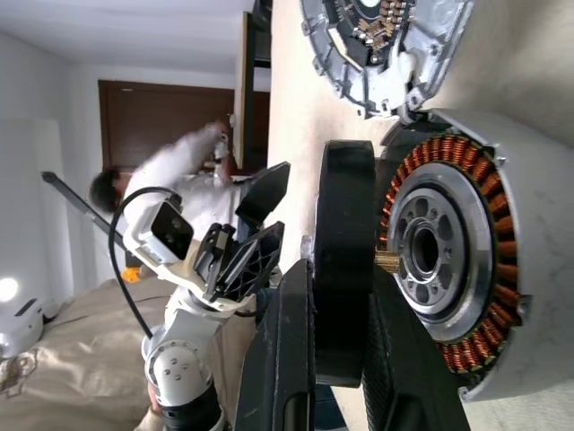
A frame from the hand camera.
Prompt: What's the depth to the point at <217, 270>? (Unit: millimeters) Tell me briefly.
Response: In this image, the depth of the point at <217, 270> is roughly 283 mm.

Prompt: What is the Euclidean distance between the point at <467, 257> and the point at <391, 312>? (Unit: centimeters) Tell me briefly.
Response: The real-world distance between the point at <467, 257> and the point at <391, 312> is approximately 5.0 cm.

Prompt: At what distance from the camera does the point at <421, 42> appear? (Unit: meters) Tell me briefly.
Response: In camera coordinates, the point at <421, 42> has a depth of 0.113 m.

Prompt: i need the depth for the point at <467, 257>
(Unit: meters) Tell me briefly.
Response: The range from the camera to the point at <467, 257> is 0.106 m.

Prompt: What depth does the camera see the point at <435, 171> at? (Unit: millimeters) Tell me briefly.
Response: The depth of the point at <435, 171> is 122 mm.

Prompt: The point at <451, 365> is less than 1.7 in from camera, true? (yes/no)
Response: no

